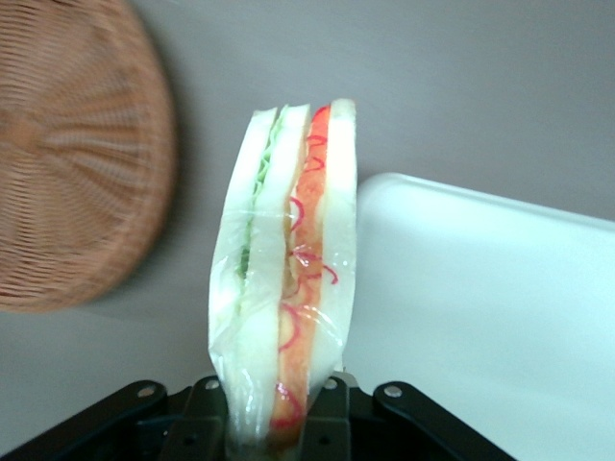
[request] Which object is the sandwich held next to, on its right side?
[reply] The white tray
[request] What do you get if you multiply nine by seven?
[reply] Sixty-three
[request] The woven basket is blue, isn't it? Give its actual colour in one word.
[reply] Brown
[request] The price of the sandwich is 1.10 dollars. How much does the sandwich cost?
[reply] The sandwich costs 1.10 dollars.
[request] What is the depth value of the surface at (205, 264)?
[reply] Looking through the camera, the surface at (205, 264) is about 13.4 in away.
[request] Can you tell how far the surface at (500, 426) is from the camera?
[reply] The surface at (500, 426) sits 13.6 in from the camera.
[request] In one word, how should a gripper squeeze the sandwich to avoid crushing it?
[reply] Gently
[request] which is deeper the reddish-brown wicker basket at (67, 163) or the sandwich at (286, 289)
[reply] Depth comparison of the reddish-brown wicker basket at (67, 163) and the sandwich at (286, 289): the farther is the reddish-brown wicker basket.
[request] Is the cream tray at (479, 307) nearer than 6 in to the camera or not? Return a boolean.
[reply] false
